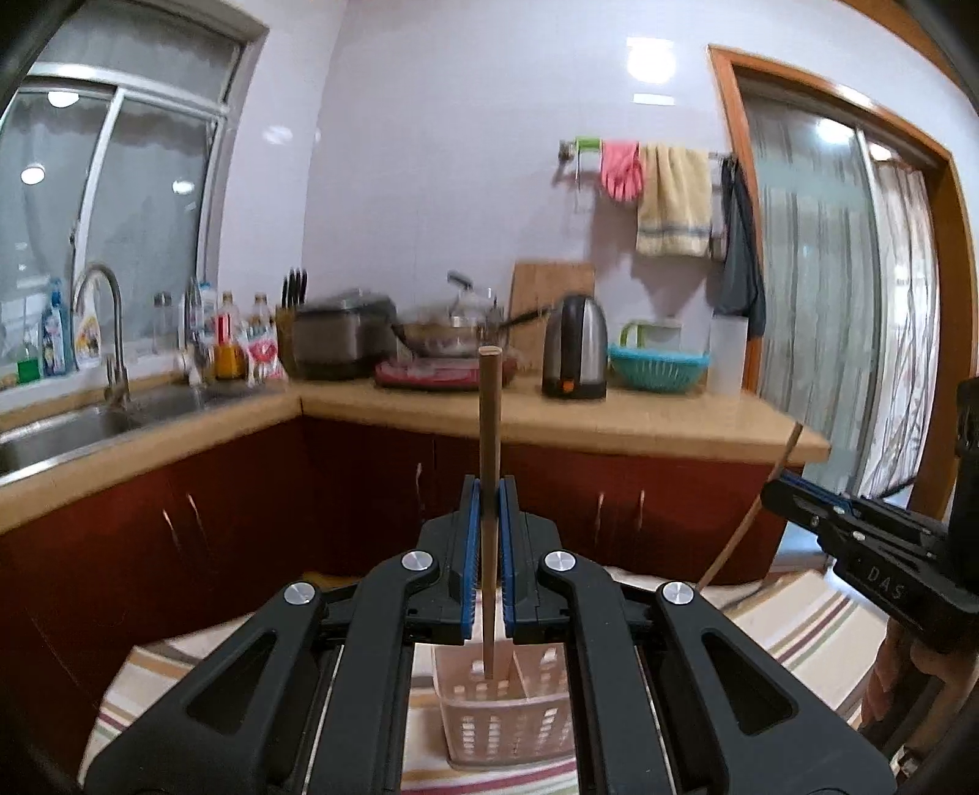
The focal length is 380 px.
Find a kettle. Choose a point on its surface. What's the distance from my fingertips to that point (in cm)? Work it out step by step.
Where the fingertips would meet: pixel (489, 493), depth ≈ 13.1 cm
Kettle: pixel (576, 349), depth ≈ 75.4 cm
Forward = object depth - fingertip depth = 75.4 - 13.1 = 62.3 cm
Right of the fingertips ≈ 17.5 cm
Down from the fingertips ≈ -12.8 cm
Distance = √(forward² + right² + down²) = √(62.3² + 17.5² + (-12.8)²) = 66.0 cm
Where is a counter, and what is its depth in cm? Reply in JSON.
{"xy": [612, 422], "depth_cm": 64.8}
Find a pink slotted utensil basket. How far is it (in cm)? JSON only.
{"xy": [508, 716], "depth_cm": 18.0}
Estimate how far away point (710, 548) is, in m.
0.595
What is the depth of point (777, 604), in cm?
36.4
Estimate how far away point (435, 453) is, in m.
0.727
